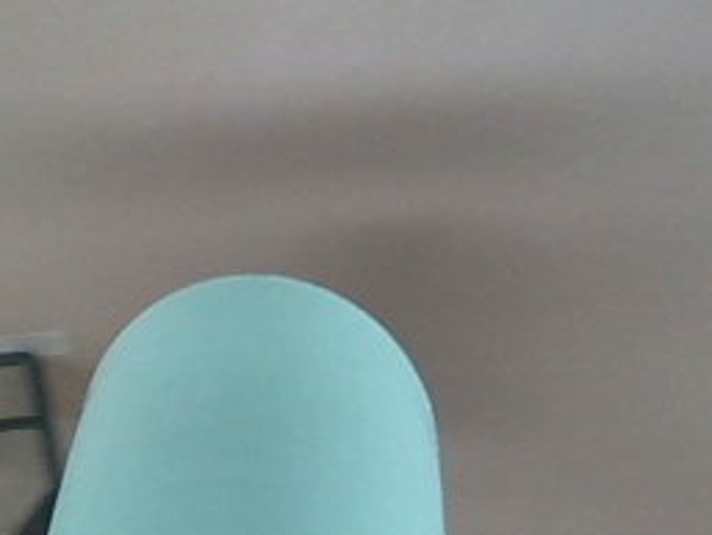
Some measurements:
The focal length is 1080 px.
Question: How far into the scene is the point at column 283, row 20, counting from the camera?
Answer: About 0.397 m.

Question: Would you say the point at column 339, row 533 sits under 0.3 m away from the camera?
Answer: Yes

